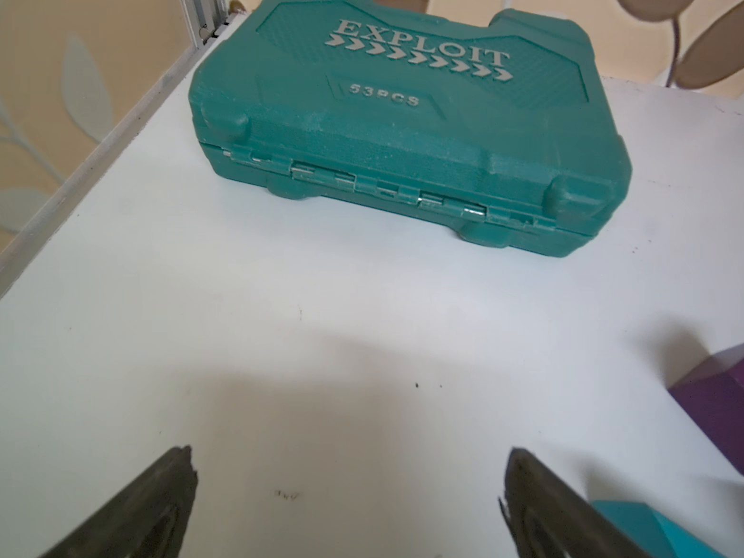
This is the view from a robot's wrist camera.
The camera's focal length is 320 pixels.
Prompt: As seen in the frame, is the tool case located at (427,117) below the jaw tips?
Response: No.

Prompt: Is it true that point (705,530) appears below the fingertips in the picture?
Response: Yes.

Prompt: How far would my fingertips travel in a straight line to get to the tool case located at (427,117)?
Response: It's 158 mm.

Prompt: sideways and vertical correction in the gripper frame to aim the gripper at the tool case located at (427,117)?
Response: It's 42 mm to the right and 86 mm up in the gripper's frame.

